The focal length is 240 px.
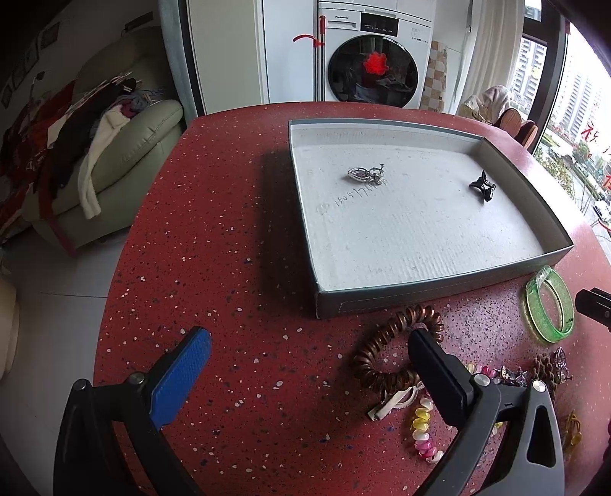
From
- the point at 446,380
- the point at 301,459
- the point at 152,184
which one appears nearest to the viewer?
the point at 446,380

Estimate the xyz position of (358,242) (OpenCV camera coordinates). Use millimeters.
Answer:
(37, -13, 168)

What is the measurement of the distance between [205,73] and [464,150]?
0.958 meters

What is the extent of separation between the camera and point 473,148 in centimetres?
26.0

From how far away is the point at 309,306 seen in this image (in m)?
0.145

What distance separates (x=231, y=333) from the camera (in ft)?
0.446

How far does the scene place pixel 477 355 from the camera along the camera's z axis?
119 millimetres

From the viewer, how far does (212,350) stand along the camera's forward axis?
0.130 meters

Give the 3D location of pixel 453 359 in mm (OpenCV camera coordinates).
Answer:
(58, 39, 75)

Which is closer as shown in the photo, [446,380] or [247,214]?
[446,380]

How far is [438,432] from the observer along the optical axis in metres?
0.094

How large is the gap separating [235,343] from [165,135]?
0.874 metres

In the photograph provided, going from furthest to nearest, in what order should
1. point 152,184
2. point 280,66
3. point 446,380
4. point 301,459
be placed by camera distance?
1. point 280,66
2. point 152,184
3. point 301,459
4. point 446,380

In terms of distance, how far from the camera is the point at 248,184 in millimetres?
218

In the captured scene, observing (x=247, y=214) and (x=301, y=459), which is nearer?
(x=301, y=459)

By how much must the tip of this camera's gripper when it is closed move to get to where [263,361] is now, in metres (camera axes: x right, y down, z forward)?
(-0.026, 0.024, -0.005)

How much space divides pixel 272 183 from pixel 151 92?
1.122 metres

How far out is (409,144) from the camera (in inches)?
10.17

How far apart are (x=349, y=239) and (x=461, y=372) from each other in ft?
0.398

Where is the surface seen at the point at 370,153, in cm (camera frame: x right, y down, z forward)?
(7.1, -12.3, 24.3)

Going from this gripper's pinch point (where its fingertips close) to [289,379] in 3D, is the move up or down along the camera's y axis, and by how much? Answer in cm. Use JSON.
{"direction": "down", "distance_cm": 3.1}

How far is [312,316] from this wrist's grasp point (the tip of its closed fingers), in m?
0.011

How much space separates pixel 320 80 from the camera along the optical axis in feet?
2.691

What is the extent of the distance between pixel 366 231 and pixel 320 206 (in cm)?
4.4

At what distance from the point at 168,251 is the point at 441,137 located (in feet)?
1.140

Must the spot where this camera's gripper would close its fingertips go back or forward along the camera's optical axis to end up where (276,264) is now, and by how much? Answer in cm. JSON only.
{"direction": "forward", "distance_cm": 3.3}

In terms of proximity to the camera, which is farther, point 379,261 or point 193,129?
point 193,129
